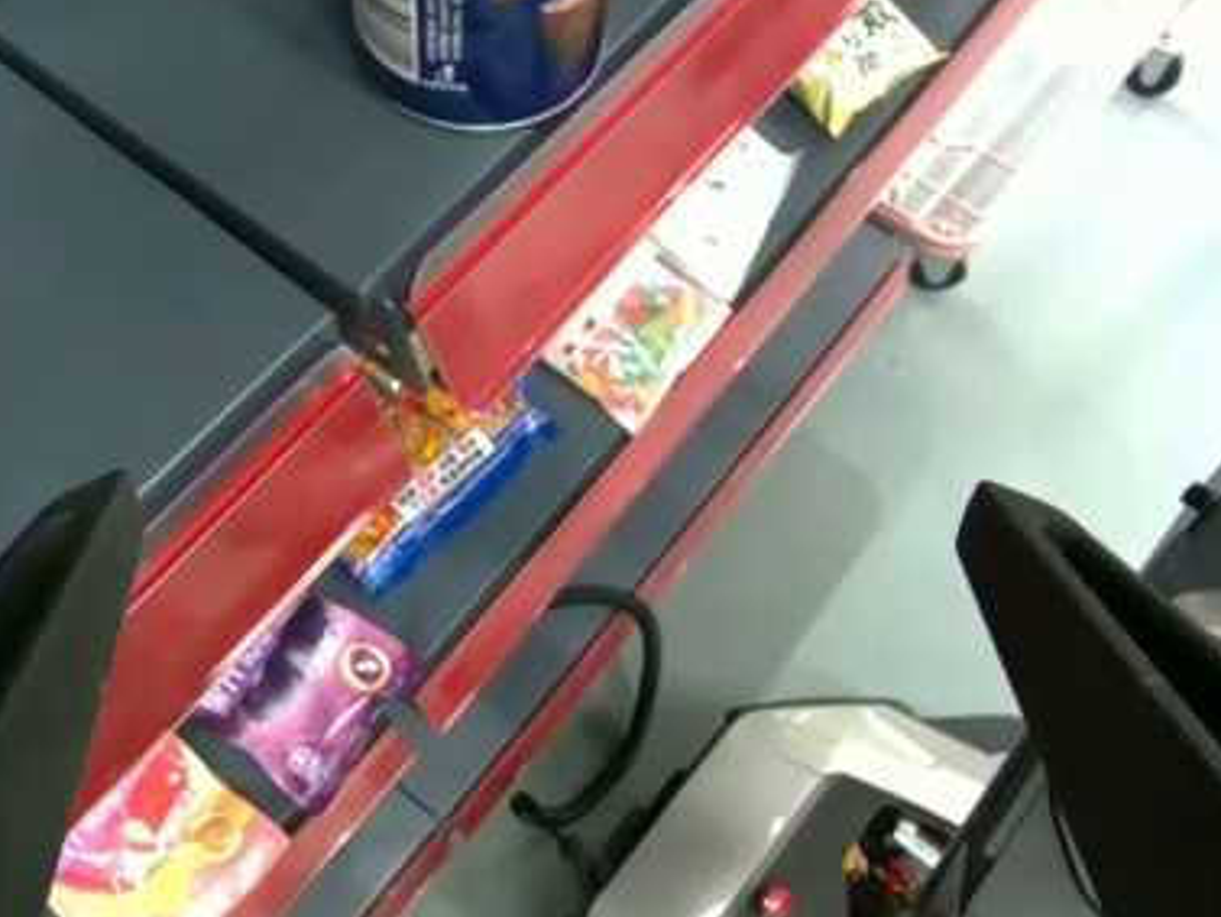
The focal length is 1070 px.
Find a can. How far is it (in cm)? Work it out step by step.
Position in the image: (474, 27)
Edges: (361, 45), (600, 45)
Apparent span = 600 - 361 = 239 px
True span ≈ 5.9 cm
Distance = focal length * true span / apparent span = 1070 * 5.9 / 239 = 26.4 cm
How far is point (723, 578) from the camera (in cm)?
120.7
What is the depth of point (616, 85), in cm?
27.5
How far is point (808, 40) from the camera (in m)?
0.328
